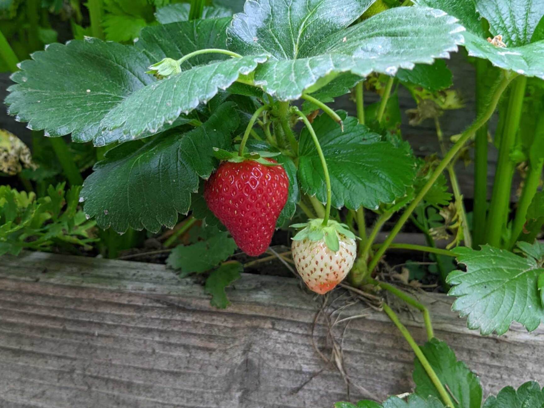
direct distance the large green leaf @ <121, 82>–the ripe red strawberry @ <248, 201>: 7.9 cm
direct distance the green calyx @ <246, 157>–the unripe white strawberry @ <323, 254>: 4.8 cm
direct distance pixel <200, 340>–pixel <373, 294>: 8.7 cm
